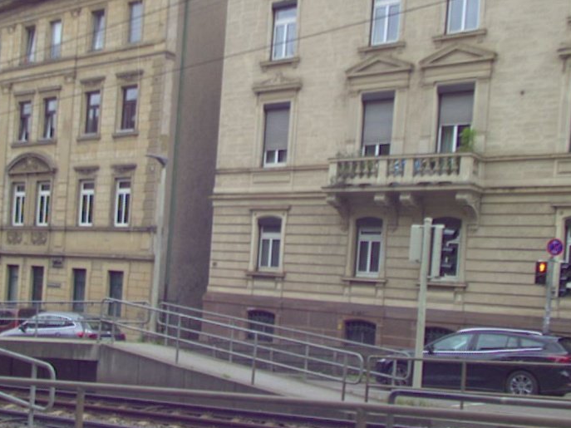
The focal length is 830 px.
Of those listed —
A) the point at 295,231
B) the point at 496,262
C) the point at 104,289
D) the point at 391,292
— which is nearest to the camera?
the point at 496,262

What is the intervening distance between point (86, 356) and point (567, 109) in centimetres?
1403

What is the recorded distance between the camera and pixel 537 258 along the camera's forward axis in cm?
2279

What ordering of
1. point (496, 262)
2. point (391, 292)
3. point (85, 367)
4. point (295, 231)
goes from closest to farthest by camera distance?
point (85, 367), point (496, 262), point (391, 292), point (295, 231)

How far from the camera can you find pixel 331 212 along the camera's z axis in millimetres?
26319

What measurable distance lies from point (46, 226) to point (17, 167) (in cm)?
334

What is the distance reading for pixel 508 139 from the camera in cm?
2366

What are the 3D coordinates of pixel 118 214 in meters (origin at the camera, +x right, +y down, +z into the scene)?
(-6.52, -0.04, 31.85)

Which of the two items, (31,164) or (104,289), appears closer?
(104,289)

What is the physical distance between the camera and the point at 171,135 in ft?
103

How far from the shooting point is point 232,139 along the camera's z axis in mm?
28829

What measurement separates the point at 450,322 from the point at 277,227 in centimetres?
673

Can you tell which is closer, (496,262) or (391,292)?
(496,262)

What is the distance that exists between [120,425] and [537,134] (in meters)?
15.2

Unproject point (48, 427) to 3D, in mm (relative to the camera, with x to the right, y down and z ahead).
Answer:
(-3364, 2945, 11288)

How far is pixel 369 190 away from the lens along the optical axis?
964 inches

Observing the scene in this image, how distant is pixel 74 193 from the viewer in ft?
108

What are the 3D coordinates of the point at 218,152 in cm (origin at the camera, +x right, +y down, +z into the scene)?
(-240, -209, 2915)

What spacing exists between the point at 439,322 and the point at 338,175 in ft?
16.9

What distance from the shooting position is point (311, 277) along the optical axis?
2643 centimetres

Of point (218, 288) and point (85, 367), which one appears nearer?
point (85, 367)

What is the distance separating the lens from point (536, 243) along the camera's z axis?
22.8m

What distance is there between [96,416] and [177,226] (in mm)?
18943
